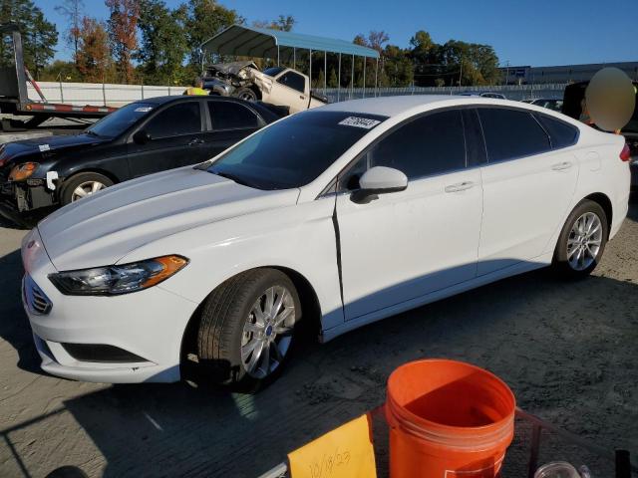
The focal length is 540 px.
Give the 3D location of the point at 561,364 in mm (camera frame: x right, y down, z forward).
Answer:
(1487, 772, 3314)

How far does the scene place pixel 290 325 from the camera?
307cm

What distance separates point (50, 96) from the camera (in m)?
24.6

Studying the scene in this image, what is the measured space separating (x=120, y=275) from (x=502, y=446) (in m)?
1.80

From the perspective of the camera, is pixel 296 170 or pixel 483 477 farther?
pixel 296 170

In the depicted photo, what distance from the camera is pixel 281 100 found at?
16969 mm

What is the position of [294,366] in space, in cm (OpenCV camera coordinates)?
(-15, 78, 331)

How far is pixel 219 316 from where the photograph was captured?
8.84ft

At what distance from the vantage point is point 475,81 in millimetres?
76188

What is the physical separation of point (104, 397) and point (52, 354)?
42cm

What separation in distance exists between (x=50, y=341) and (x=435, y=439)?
1.98 metres

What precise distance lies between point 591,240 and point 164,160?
4760 mm

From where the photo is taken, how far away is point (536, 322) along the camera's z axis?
12.8 feet

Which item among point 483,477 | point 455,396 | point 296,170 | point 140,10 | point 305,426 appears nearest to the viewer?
point 483,477

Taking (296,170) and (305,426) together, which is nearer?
(305,426)

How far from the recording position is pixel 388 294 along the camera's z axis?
10.8 feet

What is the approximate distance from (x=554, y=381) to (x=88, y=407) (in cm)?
260

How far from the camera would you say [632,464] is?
2400mm

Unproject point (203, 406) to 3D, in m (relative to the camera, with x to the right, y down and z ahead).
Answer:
(-0.62, 0.91, 2.92)

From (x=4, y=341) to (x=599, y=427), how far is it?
143 inches

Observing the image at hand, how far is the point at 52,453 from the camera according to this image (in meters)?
2.53

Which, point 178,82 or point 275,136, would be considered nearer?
point 275,136

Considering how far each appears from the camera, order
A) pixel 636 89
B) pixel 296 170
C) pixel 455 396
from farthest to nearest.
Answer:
pixel 636 89
pixel 296 170
pixel 455 396
